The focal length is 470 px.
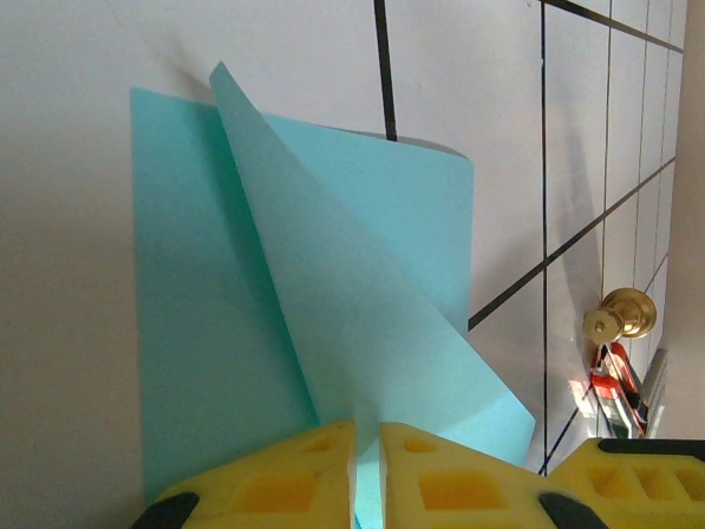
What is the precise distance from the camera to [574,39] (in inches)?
7.80

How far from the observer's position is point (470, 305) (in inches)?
5.68

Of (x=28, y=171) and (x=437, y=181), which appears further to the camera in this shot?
(x=437, y=181)

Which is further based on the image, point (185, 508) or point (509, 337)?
point (509, 337)

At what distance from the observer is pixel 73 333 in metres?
0.059

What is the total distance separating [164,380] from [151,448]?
10mm

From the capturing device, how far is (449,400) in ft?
0.317

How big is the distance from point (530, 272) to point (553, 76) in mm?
77

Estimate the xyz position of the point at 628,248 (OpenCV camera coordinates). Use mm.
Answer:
(199, -11, 331)

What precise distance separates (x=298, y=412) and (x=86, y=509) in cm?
3.8

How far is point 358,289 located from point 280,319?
0.015 meters

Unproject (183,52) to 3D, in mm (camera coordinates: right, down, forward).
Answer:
(-24, -30, 67)

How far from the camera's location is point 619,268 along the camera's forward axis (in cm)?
31.2

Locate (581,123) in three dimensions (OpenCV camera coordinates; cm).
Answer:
(10.7, -6.6, 21.7)

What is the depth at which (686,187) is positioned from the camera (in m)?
0.518

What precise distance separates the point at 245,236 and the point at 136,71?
2.8 centimetres

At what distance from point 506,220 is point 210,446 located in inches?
4.78

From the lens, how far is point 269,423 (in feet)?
0.280

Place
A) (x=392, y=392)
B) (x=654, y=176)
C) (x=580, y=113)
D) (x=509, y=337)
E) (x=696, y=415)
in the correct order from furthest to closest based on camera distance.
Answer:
(x=696, y=415) > (x=654, y=176) > (x=580, y=113) > (x=509, y=337) > (x=392, y=392)

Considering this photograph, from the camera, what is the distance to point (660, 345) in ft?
1.924

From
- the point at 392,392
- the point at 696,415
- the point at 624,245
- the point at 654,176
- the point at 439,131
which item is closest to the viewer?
the point at 392,392

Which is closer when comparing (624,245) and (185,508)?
(185,508)

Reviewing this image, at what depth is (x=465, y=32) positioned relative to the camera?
12.8 centimetres
